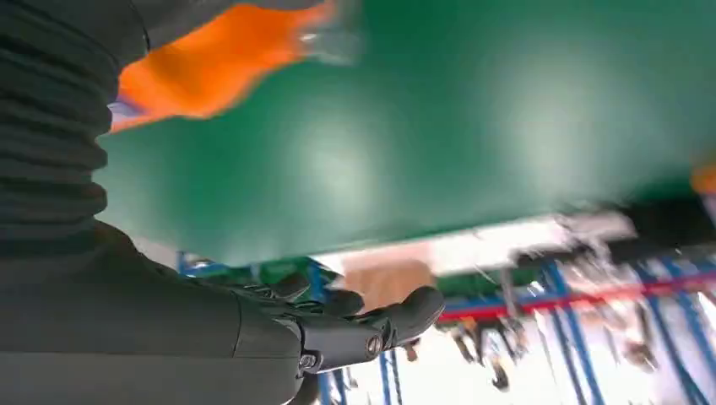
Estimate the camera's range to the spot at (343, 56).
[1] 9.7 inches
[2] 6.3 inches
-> 1
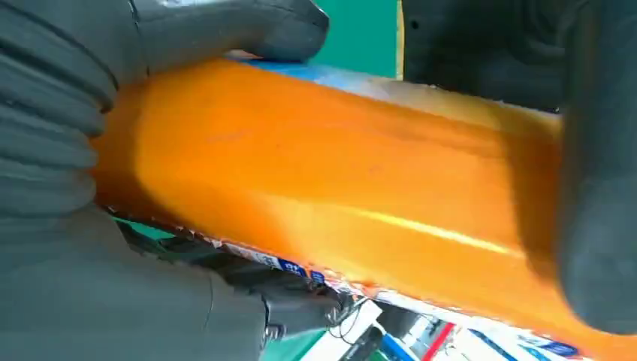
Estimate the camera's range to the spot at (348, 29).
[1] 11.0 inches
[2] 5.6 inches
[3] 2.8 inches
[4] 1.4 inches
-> 1
